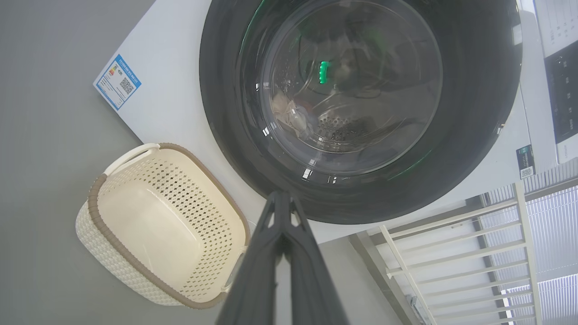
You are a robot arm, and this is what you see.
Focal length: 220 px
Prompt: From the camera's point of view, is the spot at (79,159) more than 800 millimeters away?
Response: No

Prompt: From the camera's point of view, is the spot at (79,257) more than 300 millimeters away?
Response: Yes

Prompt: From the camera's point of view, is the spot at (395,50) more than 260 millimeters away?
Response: Yes

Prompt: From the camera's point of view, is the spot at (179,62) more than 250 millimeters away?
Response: Yes

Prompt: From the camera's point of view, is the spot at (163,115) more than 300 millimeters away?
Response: Yes

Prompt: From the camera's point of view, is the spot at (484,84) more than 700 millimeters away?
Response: No

